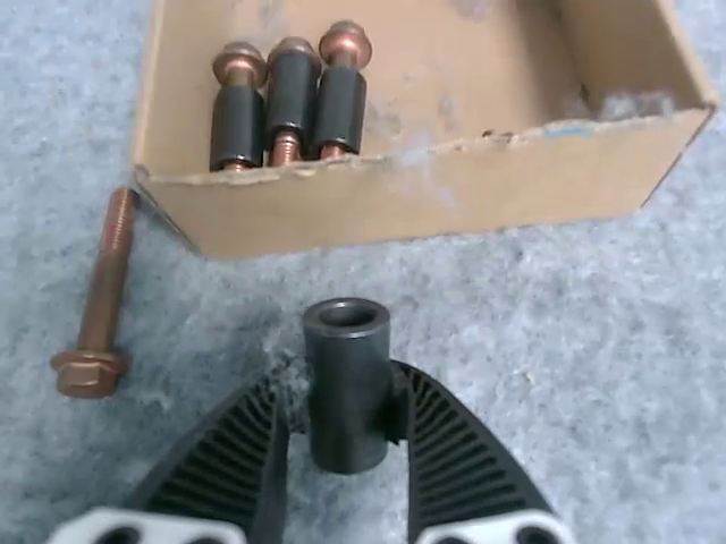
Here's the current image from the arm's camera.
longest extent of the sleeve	3.9 cm
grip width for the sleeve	1.8 cm
